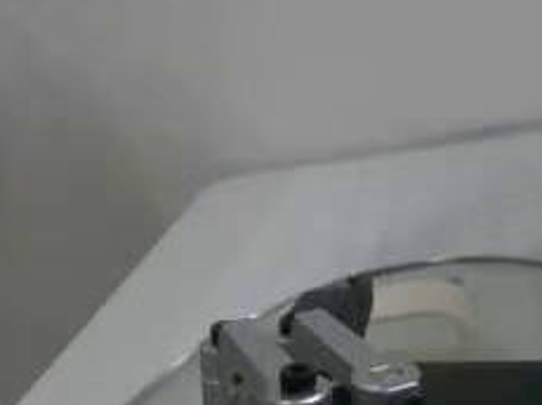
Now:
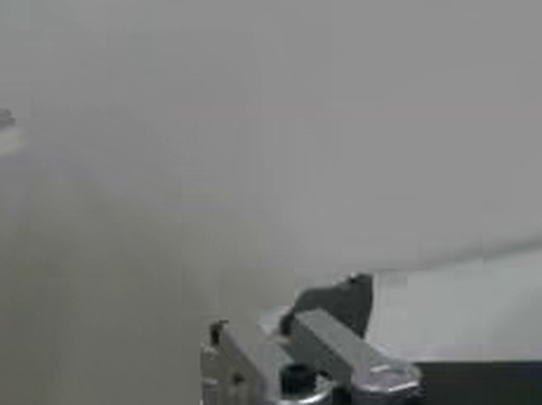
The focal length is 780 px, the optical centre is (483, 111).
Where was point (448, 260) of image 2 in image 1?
[393, 145]
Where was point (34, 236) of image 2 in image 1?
out of view
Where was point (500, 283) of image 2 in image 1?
[441, 169]
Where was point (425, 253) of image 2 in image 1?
[369, 136]
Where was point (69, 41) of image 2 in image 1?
out of view
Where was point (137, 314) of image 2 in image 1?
[75, 181]
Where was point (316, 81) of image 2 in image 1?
out of view
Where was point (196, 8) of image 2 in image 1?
out of view
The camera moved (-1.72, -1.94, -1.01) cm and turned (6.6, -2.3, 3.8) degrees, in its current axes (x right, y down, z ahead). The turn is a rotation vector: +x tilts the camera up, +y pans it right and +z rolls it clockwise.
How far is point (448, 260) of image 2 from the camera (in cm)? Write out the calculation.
In image 1: (393, 145)
Lens distortion: small
With the camera's turn undone = (393, 145) rotated by (-6.6, 2.3, -3.8) degrees = (429, 240)
Parallax in y = 240 - 260 = -20 px
Pixels from centre = 240 - 111 = 129 px
Depth = (focal length · move down - pixels from centre · move ahead) / parallax = (780 · (-1.94) - 129 · (-1.01)) / (-20) = (-1513.2 - (-130.29)) / (-20) = -1382.91 / (-20) = 69.1 cm
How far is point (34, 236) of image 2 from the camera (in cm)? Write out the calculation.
In image 1: out of view, so can't triangulate
Depth ≈ 72.3 cm
